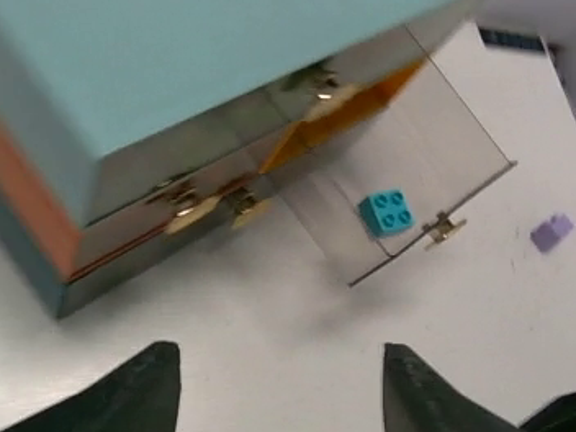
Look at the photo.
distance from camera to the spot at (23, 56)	287 mm
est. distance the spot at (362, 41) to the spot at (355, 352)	279 mm
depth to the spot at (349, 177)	550 mm
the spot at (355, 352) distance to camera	551 mm
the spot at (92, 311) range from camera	480 mm
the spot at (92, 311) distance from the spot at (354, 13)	281 mm
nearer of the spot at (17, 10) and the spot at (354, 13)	The spot at (17, 10)
